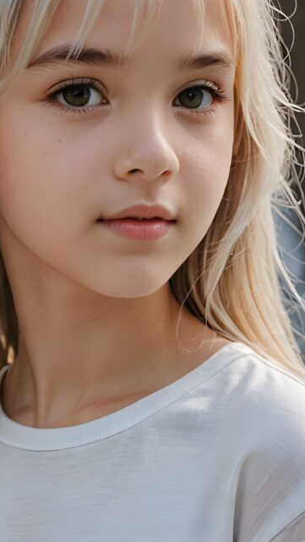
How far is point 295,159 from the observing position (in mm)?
2259

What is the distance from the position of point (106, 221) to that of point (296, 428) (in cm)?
42

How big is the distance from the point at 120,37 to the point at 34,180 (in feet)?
0.87

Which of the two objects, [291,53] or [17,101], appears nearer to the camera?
[17,101]

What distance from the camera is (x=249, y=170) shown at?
196 centimetres

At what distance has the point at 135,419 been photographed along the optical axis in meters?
1.74

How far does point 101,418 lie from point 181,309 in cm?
26

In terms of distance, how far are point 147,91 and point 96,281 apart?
0.30 meters

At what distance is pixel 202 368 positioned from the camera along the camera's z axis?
5.77ft

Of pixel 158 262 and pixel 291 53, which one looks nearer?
pixel 158 262

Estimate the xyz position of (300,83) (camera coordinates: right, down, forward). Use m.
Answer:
(0.63, -0.80, 4.61)

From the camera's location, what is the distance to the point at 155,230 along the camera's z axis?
5.42 feet

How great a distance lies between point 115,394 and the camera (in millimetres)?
1841

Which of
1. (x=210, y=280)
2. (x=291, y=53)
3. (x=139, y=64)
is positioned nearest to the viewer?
(x=139, y=64)

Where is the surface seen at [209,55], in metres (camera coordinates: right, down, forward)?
(0.09, -0.33, 1.67)

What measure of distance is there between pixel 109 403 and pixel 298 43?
10.1 feet

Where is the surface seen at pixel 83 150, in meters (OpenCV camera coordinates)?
(-0.10, -0.18, 1.63)

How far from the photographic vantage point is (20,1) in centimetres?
168

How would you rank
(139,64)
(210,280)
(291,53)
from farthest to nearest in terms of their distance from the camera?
(291,53) > (210,280) > (139,64)

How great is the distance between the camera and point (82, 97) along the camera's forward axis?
1.65m

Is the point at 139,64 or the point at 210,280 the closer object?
the point at 139,64

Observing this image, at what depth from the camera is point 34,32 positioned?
1636 mm

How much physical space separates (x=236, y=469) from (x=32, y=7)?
763mm
